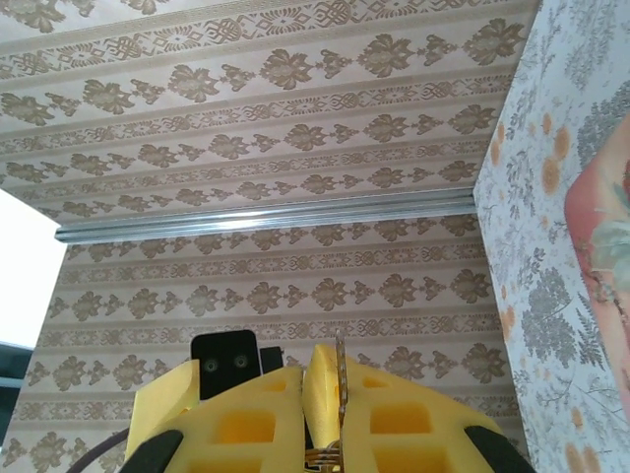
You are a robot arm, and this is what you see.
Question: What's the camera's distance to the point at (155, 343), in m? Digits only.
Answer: 0.789

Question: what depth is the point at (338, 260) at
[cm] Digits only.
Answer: 80.2

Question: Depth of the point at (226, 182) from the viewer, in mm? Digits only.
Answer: 769

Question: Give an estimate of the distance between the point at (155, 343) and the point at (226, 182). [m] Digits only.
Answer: 0.363

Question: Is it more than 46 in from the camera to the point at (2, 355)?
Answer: yes

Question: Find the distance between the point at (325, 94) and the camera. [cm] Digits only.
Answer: 56.6

